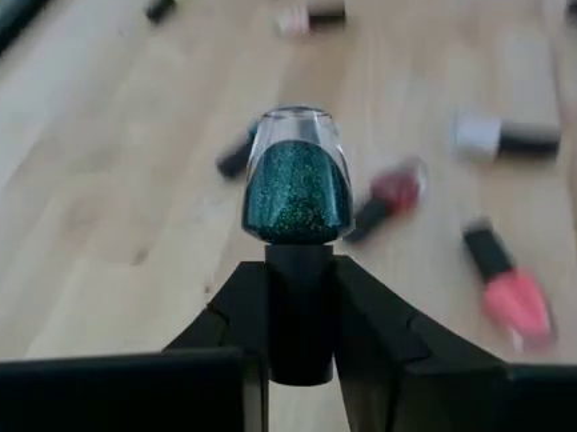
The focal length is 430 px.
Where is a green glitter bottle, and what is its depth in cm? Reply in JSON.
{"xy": [297, 207], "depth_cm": 9.5}
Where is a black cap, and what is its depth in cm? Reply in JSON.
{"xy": [492, 260], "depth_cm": 21.7}
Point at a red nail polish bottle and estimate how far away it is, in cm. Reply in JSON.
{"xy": [513, 298], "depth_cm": 20.5}
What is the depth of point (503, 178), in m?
0.257
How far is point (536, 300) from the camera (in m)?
0.202
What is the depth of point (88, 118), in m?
0.356
